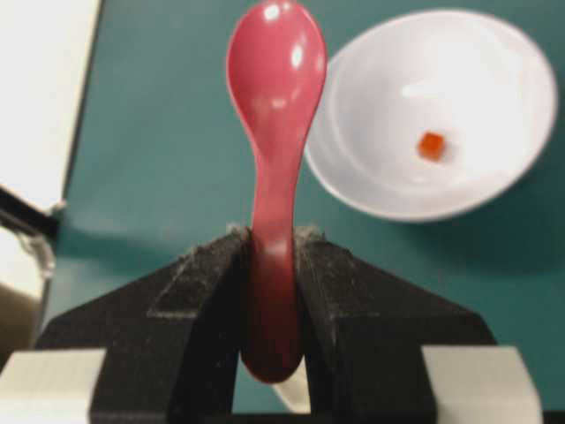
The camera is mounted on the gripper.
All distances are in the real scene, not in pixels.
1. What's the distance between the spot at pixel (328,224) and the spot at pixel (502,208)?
Around 11.8 cm.
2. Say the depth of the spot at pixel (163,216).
Around 47.3 cm.
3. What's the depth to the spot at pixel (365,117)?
Around 41.7 cm.
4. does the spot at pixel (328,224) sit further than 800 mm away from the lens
No.
